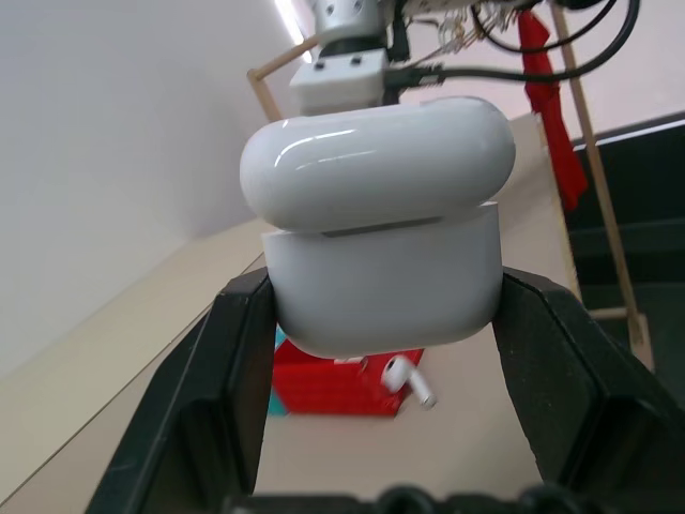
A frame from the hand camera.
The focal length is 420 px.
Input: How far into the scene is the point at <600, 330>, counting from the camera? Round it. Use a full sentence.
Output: The point at <600, 330> sits 7 cm from the camera.
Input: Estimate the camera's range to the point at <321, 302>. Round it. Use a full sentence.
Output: The z-distance from the camera to the point at <321, 302> is 9 cm.
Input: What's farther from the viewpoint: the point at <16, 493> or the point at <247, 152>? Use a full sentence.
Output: Of the point at <16, 493> and the point at <247, 152>, the camera is farther from the point at <16, 493>.
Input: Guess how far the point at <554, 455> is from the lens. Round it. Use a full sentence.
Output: The camera sees the point at <554, 455> at a depth of 7 cm.
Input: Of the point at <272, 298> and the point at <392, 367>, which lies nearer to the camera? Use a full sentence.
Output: Looking at the point at <272, 298> and the point at <392, 367>, what sits nearer the lens is the point at <272, 298>.
